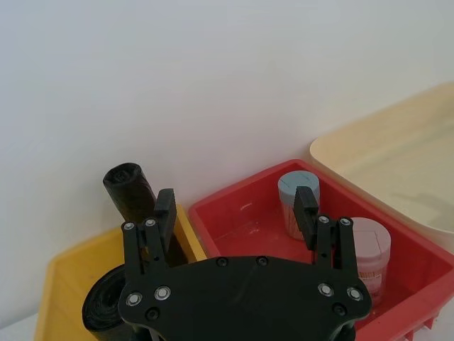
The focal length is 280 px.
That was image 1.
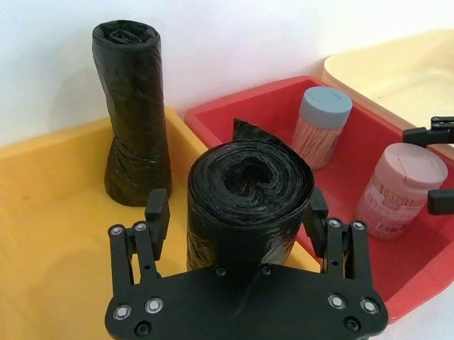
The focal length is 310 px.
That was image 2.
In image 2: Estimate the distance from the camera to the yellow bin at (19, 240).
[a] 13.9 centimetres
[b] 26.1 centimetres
[b]
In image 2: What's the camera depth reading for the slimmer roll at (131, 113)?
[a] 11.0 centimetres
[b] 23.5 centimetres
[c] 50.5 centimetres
[b]
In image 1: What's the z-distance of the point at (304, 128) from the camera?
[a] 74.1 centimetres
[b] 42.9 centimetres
[b]
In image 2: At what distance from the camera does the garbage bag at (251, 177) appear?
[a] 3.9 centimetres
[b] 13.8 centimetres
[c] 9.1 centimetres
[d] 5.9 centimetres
[b]
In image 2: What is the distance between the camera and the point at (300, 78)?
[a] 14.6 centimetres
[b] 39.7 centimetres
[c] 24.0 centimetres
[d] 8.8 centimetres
[b]
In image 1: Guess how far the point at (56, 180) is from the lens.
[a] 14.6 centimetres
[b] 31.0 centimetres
[b]
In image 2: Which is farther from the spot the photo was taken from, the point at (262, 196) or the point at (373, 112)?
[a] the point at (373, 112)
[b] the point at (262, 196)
[a]
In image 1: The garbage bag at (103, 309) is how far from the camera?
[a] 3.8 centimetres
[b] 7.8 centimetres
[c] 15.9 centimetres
[c]
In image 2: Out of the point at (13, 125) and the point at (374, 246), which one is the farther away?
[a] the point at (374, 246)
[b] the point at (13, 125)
[a]
